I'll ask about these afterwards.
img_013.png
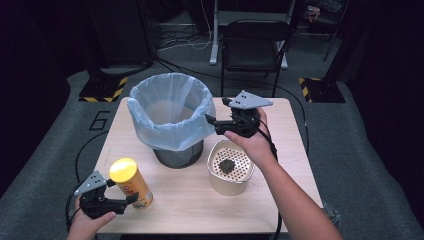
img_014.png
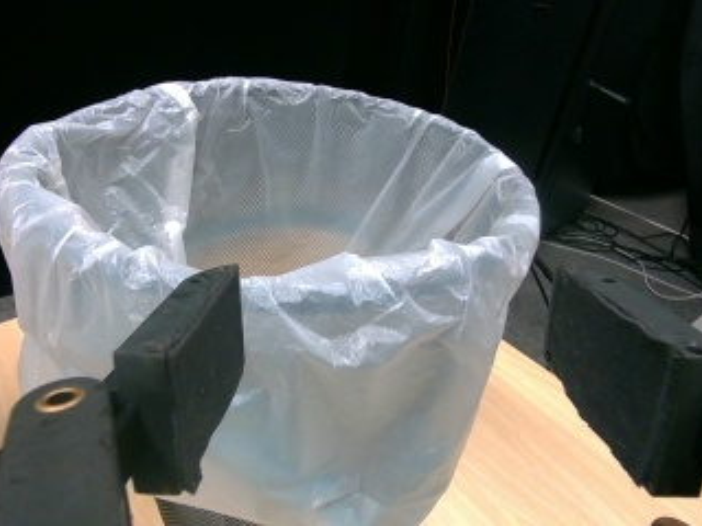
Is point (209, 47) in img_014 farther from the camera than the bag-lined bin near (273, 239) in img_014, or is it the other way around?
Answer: Point (209, 47) in img_014
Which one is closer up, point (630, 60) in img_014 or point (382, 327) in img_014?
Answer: Point (382, 327) in img_014
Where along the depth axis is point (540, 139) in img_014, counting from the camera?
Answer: 61.4 inches
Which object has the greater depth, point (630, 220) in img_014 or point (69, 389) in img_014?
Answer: Point (630, 220) in img_014
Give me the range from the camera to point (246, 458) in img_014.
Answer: 5.8 inches
